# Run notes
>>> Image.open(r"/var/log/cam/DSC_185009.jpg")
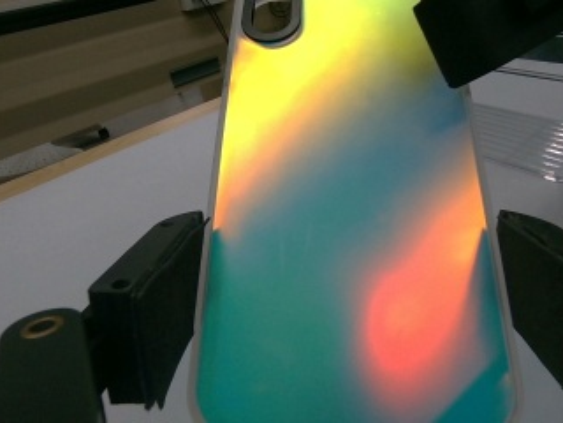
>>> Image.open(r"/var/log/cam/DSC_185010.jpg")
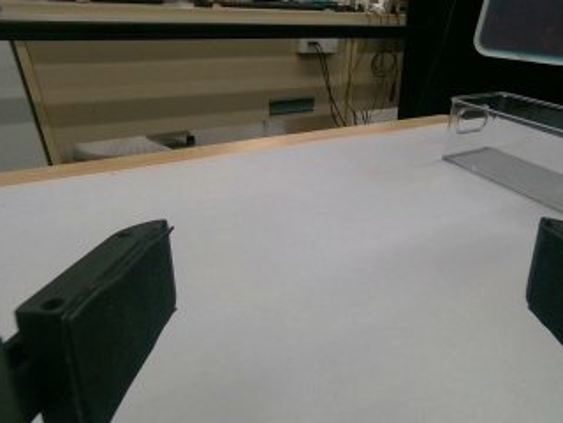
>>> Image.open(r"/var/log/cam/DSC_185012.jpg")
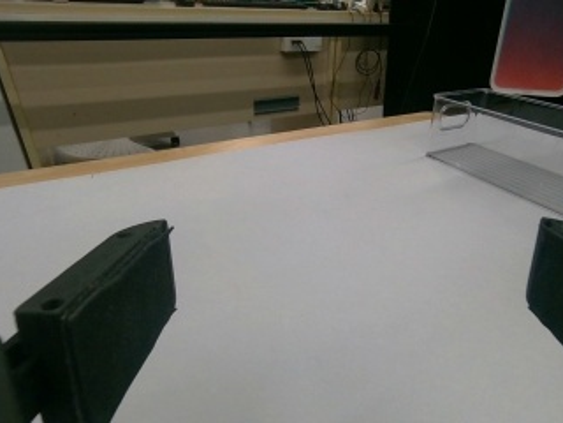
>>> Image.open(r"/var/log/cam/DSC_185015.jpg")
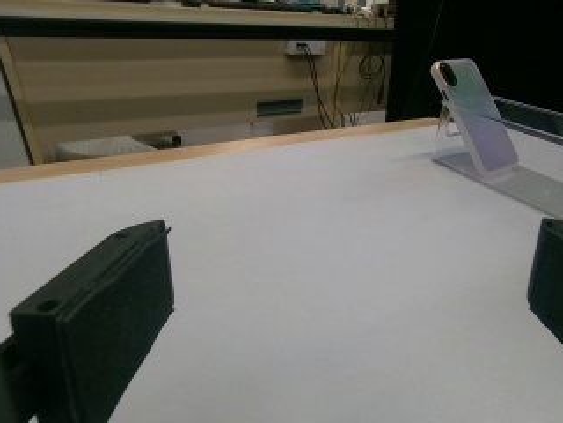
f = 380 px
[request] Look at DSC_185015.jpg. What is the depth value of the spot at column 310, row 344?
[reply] 20.8 centimeters
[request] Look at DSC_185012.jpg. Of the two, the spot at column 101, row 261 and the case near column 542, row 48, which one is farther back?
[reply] the case near column 542, row 48
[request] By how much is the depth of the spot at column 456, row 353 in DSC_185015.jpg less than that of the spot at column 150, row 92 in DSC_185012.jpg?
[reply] 114.3 centimeters
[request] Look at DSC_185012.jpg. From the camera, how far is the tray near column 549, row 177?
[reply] 36.9 centimeters
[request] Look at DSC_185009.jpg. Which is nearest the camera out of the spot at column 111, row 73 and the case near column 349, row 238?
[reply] the case near column 349, row 238
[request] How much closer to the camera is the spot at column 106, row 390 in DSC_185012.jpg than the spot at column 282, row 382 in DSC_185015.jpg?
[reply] 11.6 centimeters
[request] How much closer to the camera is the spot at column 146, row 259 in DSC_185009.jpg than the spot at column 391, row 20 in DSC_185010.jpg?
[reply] 146.2 centimeters
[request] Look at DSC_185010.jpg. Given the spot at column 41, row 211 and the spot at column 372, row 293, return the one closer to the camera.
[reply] the spot at column 372, row 293
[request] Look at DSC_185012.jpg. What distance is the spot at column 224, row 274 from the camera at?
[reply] 26.1 centimeters
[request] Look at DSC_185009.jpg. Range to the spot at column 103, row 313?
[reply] 6.6 centimeters
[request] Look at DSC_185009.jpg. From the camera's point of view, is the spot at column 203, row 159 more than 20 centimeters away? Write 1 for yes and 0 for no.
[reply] 1
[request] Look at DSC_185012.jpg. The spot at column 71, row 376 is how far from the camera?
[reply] 6.3 centimeters
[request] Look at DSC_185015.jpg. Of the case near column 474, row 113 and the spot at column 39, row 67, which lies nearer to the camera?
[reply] the case near column 474, row 113
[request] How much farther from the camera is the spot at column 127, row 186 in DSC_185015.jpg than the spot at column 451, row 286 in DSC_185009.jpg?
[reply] 29.3 centimeters
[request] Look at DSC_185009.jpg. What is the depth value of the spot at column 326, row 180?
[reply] 9.3 centimeters
